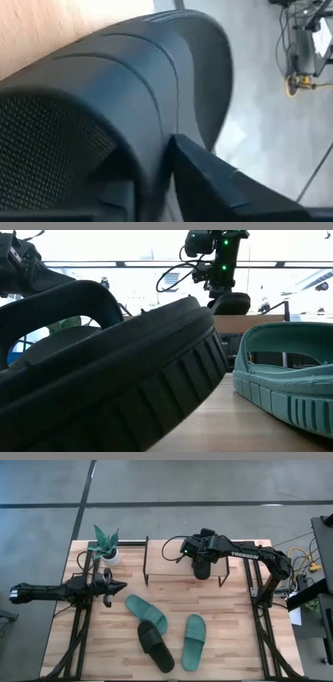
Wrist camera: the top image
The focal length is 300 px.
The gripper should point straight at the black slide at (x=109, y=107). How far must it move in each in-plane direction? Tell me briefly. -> 1.8 centimeters left and 2.2 centimeters up to line up with the black slide at (x=109, y=107).
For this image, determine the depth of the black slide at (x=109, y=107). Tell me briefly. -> 8.9 centimeters, roughly.
